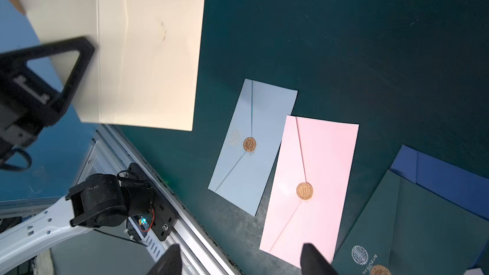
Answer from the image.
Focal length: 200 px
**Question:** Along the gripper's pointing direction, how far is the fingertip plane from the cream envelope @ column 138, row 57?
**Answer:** 15.8 cm.

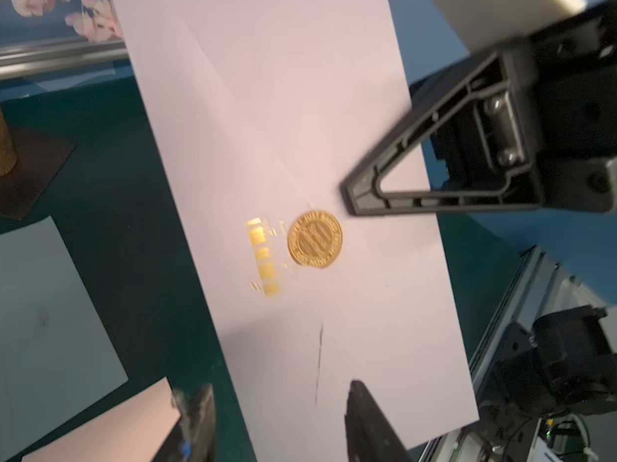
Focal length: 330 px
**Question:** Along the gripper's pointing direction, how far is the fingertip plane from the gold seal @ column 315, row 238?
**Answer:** 5.1 cm.

